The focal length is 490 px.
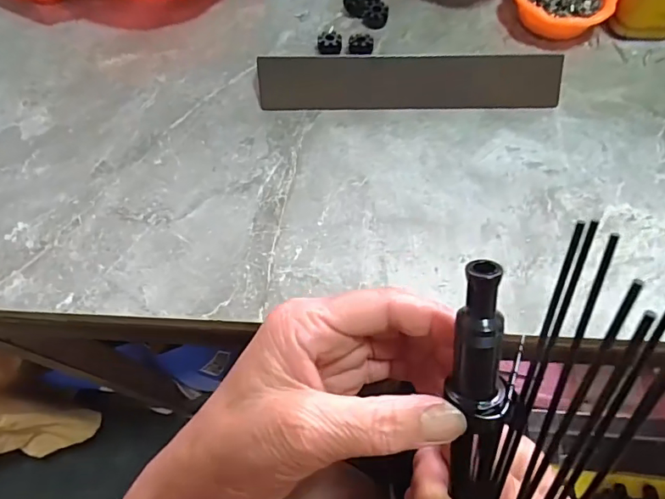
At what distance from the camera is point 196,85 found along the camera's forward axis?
0.373m

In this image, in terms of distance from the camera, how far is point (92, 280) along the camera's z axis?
1.010 ft

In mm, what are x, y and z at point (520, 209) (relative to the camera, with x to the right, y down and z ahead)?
(125, -27, 326)

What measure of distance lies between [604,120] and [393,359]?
0.249 m

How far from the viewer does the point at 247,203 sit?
33.0 cm

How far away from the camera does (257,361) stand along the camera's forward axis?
0.680ft

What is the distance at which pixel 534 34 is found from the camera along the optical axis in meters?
0.392

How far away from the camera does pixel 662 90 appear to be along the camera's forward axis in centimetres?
36.9

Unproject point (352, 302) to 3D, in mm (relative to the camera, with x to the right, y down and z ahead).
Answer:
(9, 23, 211)

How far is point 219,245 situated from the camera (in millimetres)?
316

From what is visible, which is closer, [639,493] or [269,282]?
[269,282]

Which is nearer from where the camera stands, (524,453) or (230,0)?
(524,453)

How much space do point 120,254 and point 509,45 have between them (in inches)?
13.03

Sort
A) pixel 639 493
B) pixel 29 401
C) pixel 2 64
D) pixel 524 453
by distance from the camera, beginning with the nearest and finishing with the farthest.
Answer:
1. pixel 524 453
2. pixel 2 64
3. pixel 29 401
4. pixel 639 493

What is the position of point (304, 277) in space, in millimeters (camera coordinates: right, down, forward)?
(-18, 18, 307)

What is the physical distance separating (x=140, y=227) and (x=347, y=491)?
10.33 inches

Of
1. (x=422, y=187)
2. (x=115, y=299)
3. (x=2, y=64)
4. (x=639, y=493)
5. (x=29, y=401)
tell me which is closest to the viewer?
(x=115, y=299)

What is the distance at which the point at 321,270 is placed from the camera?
0.309 meters

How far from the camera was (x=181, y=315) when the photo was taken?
0.296m

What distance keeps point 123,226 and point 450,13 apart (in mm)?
307

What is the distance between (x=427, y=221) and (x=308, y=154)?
9.6cm

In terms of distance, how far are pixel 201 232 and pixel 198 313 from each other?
5.5cm

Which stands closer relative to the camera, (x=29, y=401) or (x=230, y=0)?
(x=230, y=0)
